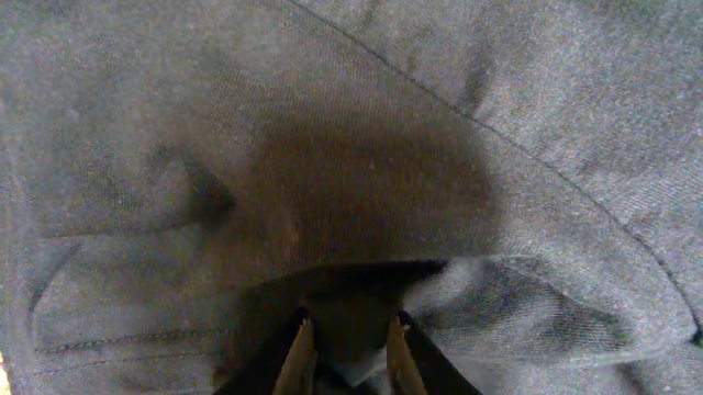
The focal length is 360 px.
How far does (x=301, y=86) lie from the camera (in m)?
0.082

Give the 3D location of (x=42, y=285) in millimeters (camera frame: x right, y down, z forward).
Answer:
(-87, 24, 99)

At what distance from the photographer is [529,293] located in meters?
0.084

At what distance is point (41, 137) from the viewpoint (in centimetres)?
8.9

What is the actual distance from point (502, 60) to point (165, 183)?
0.083 meters

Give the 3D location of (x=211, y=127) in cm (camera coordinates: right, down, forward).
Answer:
(-3.3, -1.7, 8.4)

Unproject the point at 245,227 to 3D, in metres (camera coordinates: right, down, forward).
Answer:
(-0.026, 0.007, 0.087)

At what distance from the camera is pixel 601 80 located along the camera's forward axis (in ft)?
0.252

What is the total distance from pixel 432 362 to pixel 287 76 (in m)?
0.068

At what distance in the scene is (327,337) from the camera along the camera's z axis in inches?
3.61

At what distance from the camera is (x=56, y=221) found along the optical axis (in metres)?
0.090

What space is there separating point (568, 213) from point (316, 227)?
5.6cm

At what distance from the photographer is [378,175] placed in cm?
7.9

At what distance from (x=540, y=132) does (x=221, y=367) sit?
9.9 centimetres

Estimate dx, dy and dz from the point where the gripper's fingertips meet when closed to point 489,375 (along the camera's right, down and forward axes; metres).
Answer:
(0.039, 0.016, 0.003)

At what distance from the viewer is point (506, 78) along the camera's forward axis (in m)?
0.079

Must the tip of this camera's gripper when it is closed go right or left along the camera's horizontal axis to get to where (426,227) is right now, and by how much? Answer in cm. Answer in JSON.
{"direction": "right", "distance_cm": 1.7}

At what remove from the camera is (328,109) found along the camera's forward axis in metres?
0.081

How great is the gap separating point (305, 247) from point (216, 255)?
2.5 centimetres

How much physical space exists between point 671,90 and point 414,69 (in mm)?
55

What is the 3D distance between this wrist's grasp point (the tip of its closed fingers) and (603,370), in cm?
7.4
